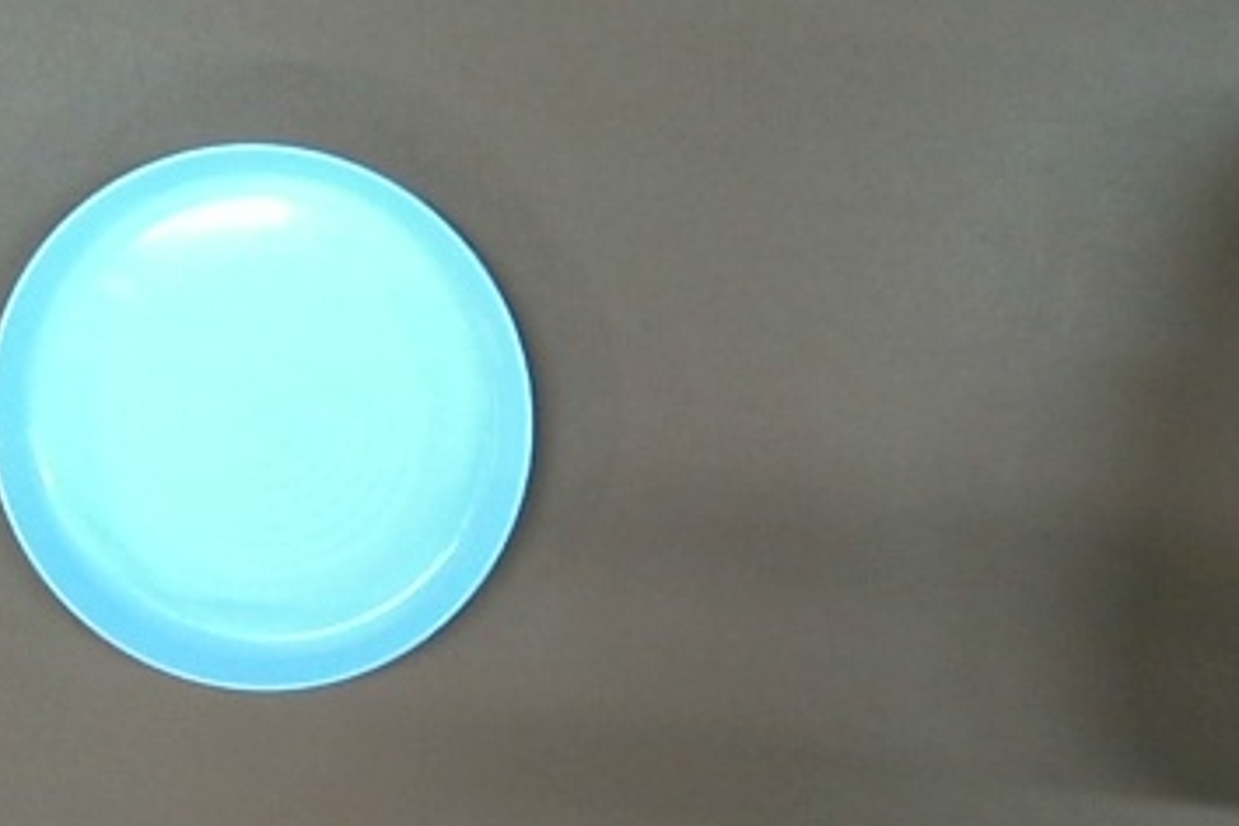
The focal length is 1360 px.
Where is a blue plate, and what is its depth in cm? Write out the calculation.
Position in the image: (264, 386)
Endpoints: (259, 148), (259, 687)
Apparent size = 687 - 148 = 539 px
Physical size ≈ 18.3 cm
Depth = focal length · physical size / apparent size = 1360 · 18.3 / 539 = 46.2 cm
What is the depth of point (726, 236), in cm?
46.8
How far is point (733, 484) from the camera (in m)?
0.488
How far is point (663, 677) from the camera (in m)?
0.504
